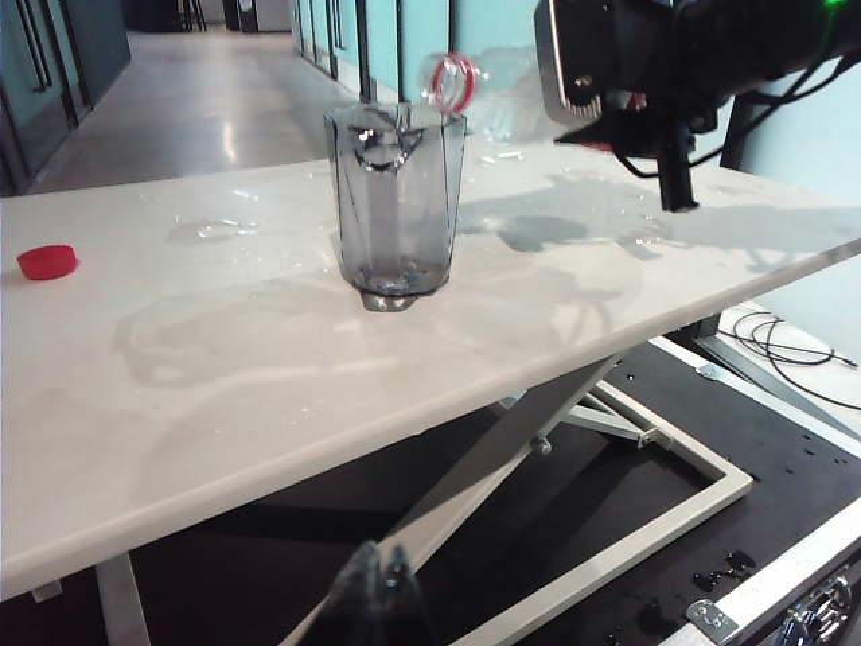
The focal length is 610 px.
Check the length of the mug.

I make the mug about 4.8 inches.

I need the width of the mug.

Around 2.8 inches, I'd say.

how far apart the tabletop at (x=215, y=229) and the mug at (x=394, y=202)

Approximately 8.1 inches.

